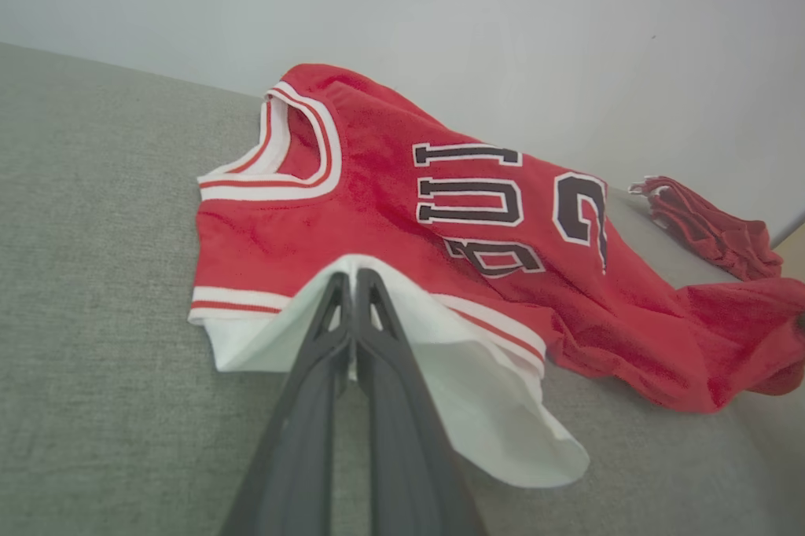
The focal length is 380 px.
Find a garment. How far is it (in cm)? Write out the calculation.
Location: (730, 241)
Edge pixels: (695, 251), (717, 207)
Size in the image = √((717 − 695)² + (251 − 207)²) = 49 px
Physical size ≈ 5.6 cm
Distance = focal length × physical size / size in the image = 380 × 5.6 / 49 = 43.4 cm
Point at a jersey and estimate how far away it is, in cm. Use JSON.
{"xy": [364, 189], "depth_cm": 24.3}
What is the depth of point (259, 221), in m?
0.20
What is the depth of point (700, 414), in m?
0.23
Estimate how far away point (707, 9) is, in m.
0.57
